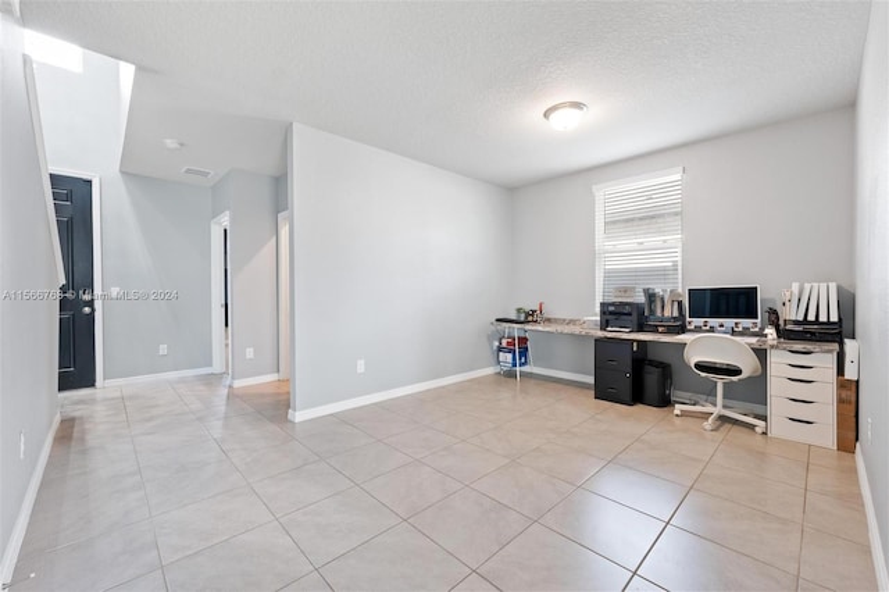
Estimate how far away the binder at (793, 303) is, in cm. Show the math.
Opposite edges: (794, 281), (789, 320)
Physical size ≈ 31.4 cm
Size in the image = √((794 − 789)² + (320 − 281)²) = 39 px
Focal length ≈ 380 px
Distance from the camera = focal length × physical size ÷ size in the image = 380 × 31.4 ÷ 39 = 305.9 cm
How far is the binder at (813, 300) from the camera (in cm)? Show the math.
Opposite edges: (815, 283), (810, 321)
Physical size ≈ 29.4 cm
Size in the image = √((815 − 810)² + (321 − 283)²) = 38 px
Distance from the camera = focal length × physical size ÷ size in the image = 380 × 29.4 ÷ 38 = 294.0 cm
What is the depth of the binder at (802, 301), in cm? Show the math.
Opposite edges: (808, 283), (799, 320)
Physical size ≈ 30.1 cm
Size in the image = √((808 − 799)² + (320 − 283)²) = 38 px
Distance from the camera = focal length × physical size ÷ size in the image = 380 × 30.1 ÷ 38 = 301.0 cm
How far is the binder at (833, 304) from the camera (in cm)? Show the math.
Opposite edges: (832, 281), (833, 322)
Physical size ≈ 30.5 cm
Size in the image = √((833 − 832)² + (322 − 281)²) = 41 px
Distance from the camera = focal length × physical size ÷ size in the image = 380 × 30.5 ÷ 41 = 282.7 cm
